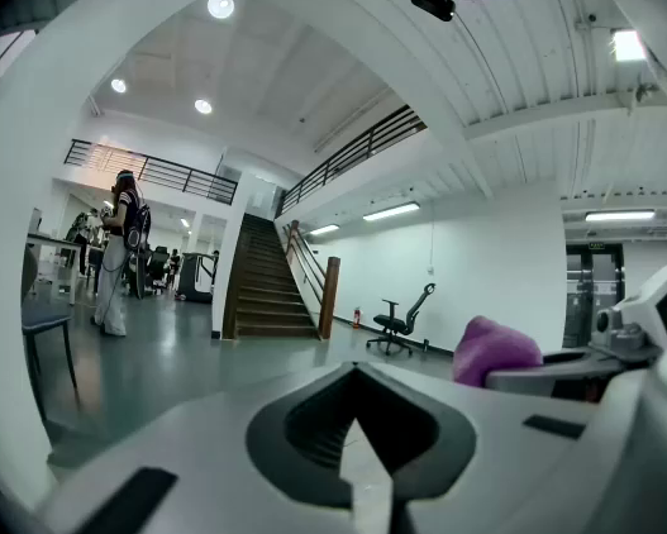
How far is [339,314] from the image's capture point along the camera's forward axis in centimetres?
454.4

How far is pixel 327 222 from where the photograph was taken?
5.122m

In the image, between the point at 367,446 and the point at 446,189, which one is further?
the point at 446,189

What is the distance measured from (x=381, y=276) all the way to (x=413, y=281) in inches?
29.30

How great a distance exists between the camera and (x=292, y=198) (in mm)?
5648

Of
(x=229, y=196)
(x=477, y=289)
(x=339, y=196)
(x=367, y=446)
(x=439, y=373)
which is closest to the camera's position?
(x=367, y=446)

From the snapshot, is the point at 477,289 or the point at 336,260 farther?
the point at 336,260

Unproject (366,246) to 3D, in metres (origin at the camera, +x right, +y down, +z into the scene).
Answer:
(0.734, -0.473, 4.222)

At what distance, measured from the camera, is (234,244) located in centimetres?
222.7

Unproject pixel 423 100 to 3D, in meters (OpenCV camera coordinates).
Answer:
(0.703, -1.398, 1.178)

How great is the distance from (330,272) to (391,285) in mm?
1275

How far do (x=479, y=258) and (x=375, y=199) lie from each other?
82.63 inches

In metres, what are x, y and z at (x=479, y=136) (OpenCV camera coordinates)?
(1.343, -1.271, 1.294)

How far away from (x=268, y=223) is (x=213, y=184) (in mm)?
2297

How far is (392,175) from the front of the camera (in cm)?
228.5

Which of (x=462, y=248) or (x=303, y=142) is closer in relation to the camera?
(x=462, y=248)

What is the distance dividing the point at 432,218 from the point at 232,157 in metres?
7.051

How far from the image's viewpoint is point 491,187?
2126 mm

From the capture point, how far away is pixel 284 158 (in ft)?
20.500

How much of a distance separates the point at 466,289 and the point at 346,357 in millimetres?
1891

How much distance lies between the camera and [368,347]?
259.4cm

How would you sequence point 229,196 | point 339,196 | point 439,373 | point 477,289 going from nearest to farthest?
point 439,373 < point 477,289 < point 339,196 < point 229,196

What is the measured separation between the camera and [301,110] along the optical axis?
184.43 inches
